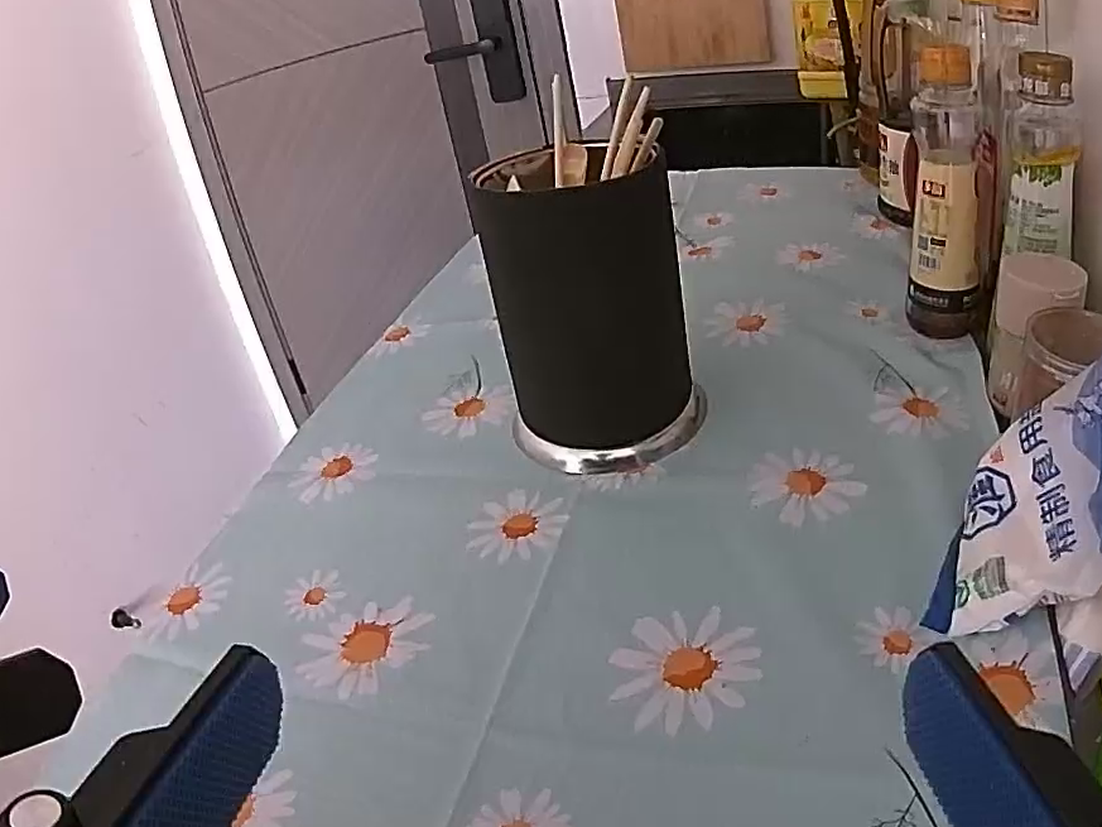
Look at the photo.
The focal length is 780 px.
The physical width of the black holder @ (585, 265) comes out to 10.1 centimetres.
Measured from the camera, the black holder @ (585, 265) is 38.2 centimetres away.
